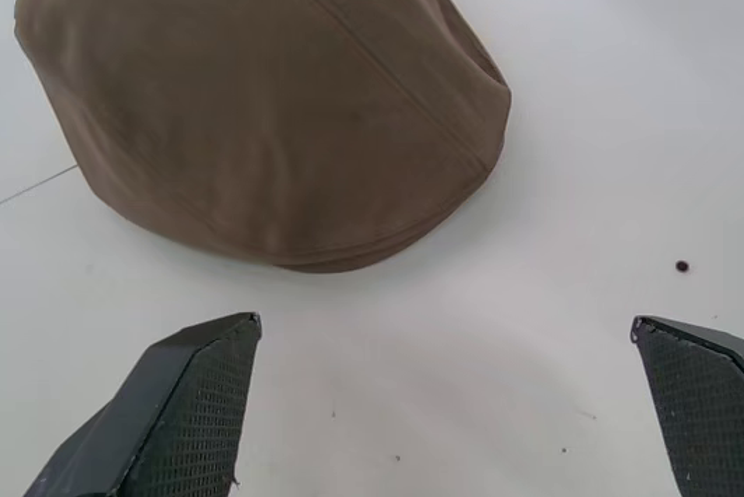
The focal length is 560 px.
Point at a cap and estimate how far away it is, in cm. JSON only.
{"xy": [263, 98], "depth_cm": 21.8}
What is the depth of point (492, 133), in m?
0.254
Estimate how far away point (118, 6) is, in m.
0.216
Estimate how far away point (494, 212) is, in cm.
24.6
